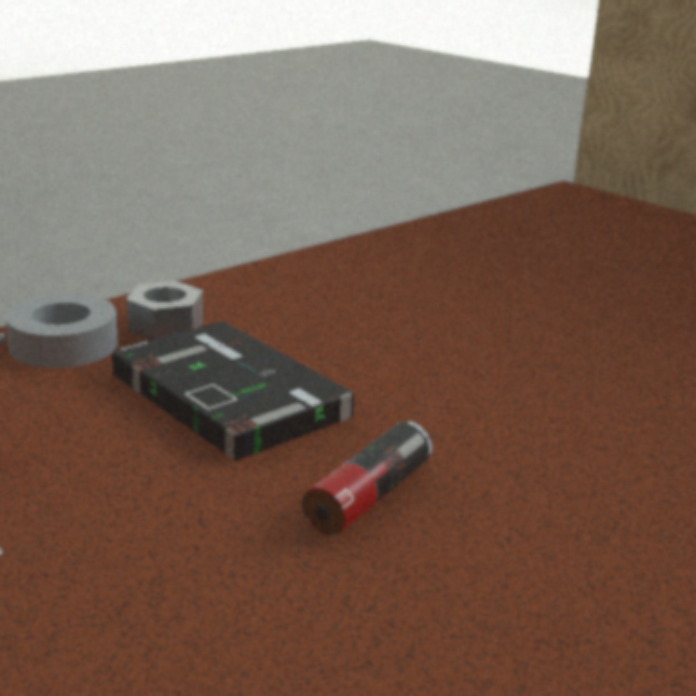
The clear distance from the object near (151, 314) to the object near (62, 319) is 0.9 cm.
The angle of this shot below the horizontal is 24 deg.
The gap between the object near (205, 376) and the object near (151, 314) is 1.6 cm.
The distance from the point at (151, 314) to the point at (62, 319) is 5.3 cm.
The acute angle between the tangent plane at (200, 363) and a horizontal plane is 0 deg.
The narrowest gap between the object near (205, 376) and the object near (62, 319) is 2.1 cm.
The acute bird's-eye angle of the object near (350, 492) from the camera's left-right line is 57 deg.
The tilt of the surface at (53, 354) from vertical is 0 deg.
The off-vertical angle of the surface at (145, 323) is 0 deg.
